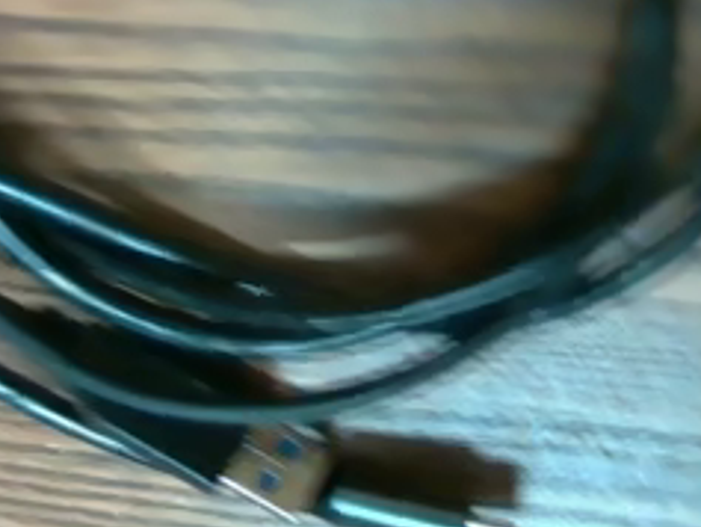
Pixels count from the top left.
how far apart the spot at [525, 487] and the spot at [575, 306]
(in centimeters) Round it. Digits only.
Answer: 3
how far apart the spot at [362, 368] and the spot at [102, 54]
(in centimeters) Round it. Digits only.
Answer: 6
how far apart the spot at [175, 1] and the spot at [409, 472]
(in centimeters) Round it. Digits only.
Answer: 8
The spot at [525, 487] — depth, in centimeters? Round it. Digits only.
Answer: 15
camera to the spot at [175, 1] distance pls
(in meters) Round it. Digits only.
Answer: 0.13
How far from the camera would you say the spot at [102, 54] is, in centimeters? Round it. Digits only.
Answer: 13
